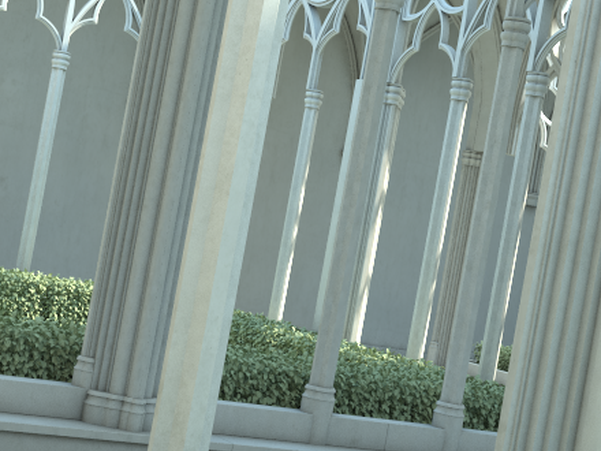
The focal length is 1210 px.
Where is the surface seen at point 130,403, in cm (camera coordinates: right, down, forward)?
(-120, 125, 848)

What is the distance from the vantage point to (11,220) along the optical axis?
69.1ft

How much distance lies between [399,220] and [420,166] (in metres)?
1.22

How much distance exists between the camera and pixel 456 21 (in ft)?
69.0

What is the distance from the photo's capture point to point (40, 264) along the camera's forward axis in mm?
21351

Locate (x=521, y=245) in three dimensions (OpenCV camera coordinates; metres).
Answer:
(4.77, 0.43, 26.59)

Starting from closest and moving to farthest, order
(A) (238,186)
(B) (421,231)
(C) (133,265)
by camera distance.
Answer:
(A) (238,186), (C) (133,265), (B) (421,231)

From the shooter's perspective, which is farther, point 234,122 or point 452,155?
point 452,155

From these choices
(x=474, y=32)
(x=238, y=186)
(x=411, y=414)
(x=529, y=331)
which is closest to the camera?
(x=238, y=186)

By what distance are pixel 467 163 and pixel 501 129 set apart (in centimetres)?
1042

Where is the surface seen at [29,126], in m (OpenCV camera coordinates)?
(-4.77, -1.74, 21.10)

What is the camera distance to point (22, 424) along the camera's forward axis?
314 inches

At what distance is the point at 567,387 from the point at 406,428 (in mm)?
5435

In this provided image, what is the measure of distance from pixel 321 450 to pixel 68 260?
13148 millimetres

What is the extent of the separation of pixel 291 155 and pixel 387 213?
8.31 feet

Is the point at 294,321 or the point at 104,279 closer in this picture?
the point at 104,279

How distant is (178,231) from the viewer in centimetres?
867

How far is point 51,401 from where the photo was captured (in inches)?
332

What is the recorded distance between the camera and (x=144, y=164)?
8.62m

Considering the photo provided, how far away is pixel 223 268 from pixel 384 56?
5951 mm

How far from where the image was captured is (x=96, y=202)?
2179cm

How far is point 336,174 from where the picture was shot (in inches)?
953

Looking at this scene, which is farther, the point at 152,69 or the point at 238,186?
the point at 152,69
